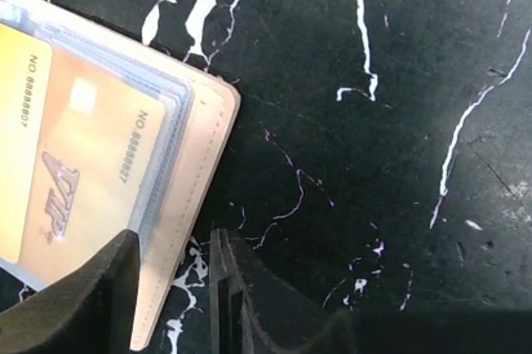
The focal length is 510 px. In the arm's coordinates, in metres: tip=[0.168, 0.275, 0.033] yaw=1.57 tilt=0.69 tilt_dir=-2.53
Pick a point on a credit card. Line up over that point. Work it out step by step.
Credit card: at (101, 122)
Where the gripper would land: (196, 219)
Gap right in the image ≈ -0.033 m
Gap up in the image ≈ 0.029 m
Image right, in the arm's axes = (cos(yaw), sin(yaw)) = (cos(1.57), sin(1.57)) = (0.001, 1.000)
Image up, in the arm's axes = (-sin(yaw), cos(yaw)) = (-1.000, 0.001)
Move = gap right × image right + gap up × image up = -0.033 × (0.001, 1.000) + 0.029 × (-1.000, 0.001) = (-0.029, -0.033) m
Target = tip + move = (0.168, 0.275) + (-0.029, -0.033) = (0.139, 0.242) m
Distance to move = √((-0.029)² + (-0.033)²) = 0.044 m
Lined up before moving (within 0.02 m)? 0.044 ≥ 0.02, so no
